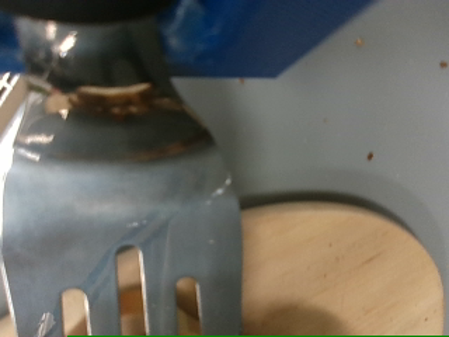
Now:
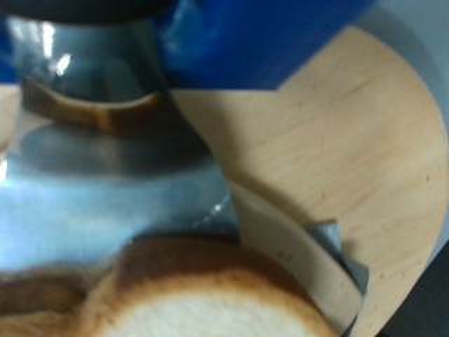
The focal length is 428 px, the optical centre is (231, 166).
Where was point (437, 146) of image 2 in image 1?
[433, 295]
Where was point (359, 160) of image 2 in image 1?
[372, 312]
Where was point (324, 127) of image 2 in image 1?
[344, 290]
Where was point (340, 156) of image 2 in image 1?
[356, 310]
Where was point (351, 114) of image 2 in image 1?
[365, 278]
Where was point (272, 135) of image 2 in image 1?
[303, 300]
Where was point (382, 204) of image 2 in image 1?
out of view
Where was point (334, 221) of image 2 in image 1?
out of view
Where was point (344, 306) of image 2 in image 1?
out of view
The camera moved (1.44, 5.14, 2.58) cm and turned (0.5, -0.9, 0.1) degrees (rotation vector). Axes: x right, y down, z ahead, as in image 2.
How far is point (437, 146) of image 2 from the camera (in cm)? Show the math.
Match in image 1: (433, 295)
Lens distortion: small
With the camera's turn undone = (433, 295) rotated by (-0.5, 0.9, -0.1) degrees = (442, 300)
Disparity in y = 300 − 146 = 154 px
Pixels from centre = 300 − 166 = 134 px
Depth = (focal length × move down − pixels from centre × move ahead) / disparity = (428 × 5.14 − 134 × 2.58) / 154 = (2199.92 − 345.72) / 154 = 1854.2 / 154 = 12.0 cm
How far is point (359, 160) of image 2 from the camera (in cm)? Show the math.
Match in image 1: (372, 312)
Lens distortion: small
With the camera's turn undone = (372, 312) rotated by (-0.5, 0.9, -0.1) degrees = (380, 317)
Disparity in y = 317 − 160 = 157 px
Pixels from centre = 317 − 166 = 151 px
Depth = (focal length × move down − pixels from centre × move ahead) / disparity = (428 × 5.14 − 151 × 2.58) / 157 = (2199.92 − 389.58) / 157 = 1810.34 / 157 = 11.5 cm
